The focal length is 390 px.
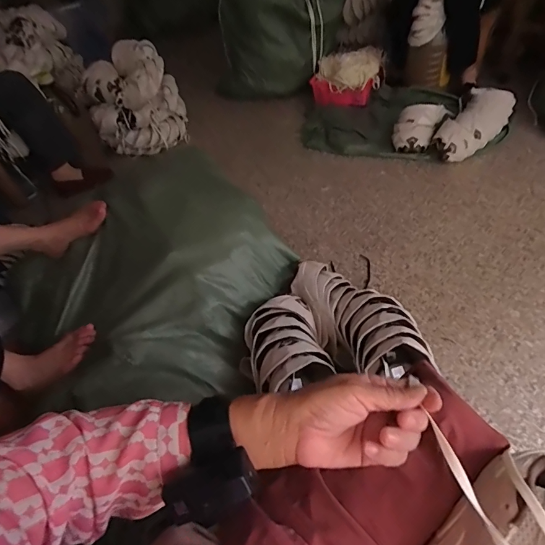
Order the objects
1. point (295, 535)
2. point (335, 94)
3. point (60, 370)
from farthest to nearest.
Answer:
point (335, 94) → point (60, 370) → point (295, 535)

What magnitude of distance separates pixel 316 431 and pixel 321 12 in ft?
6.388

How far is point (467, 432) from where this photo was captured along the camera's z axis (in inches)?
14.49

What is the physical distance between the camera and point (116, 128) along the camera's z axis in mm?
1429

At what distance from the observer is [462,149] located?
1346 mm

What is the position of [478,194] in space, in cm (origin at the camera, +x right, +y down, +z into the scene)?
(67.1, -25.5, 127.0)

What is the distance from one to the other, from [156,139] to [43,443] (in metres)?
1.413

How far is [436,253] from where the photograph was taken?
1114 mm

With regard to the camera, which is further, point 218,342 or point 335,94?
point 335,94

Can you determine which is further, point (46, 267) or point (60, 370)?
point (46, 267)

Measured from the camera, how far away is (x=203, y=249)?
877 mm

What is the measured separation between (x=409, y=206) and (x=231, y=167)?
0.672m

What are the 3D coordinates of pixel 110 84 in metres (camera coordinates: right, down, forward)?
(-0.544, -0.631, 1.308)

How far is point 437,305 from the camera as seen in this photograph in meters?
1.000

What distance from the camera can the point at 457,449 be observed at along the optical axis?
14.03 inches

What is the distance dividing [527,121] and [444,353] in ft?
3.618

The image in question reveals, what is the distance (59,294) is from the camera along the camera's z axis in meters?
1.011

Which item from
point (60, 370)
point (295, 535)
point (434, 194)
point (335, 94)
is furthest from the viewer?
point (335, 94)

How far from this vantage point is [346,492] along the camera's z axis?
0.347 m

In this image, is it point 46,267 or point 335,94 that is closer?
point 46,267

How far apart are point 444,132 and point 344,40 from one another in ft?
3.208

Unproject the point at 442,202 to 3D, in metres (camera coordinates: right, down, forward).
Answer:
(0.550, -0.225, 1.260)

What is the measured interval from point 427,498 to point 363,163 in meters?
1.283
